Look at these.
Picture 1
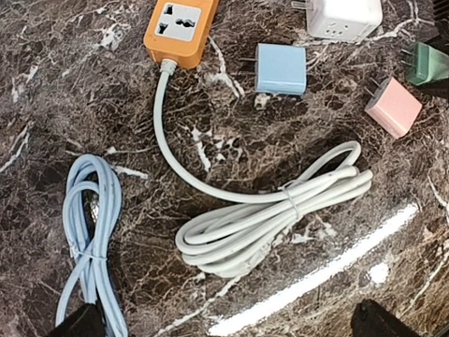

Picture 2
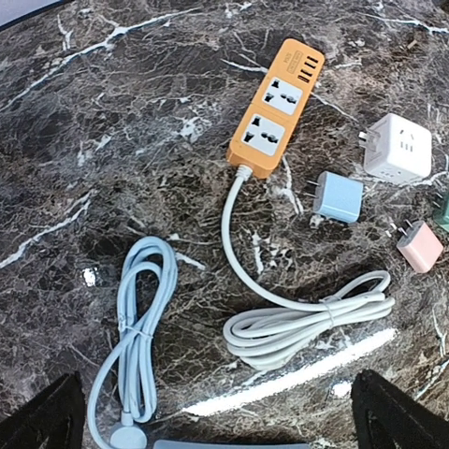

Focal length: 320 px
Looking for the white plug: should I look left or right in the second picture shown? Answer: right
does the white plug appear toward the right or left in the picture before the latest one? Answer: right
